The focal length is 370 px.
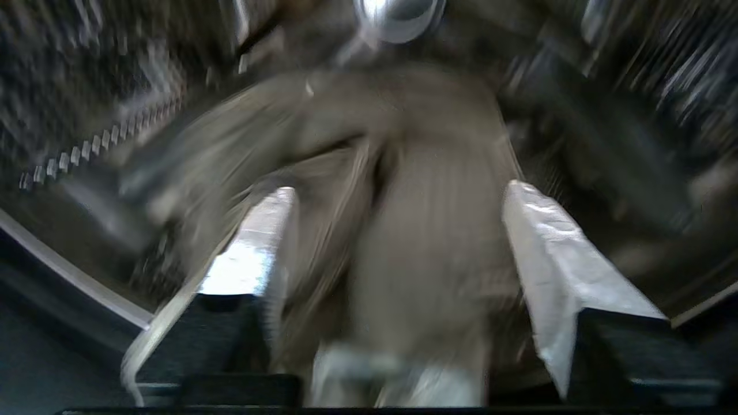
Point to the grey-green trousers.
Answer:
(426,242)

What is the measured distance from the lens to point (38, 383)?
194mm

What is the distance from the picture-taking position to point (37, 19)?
257 millimetres
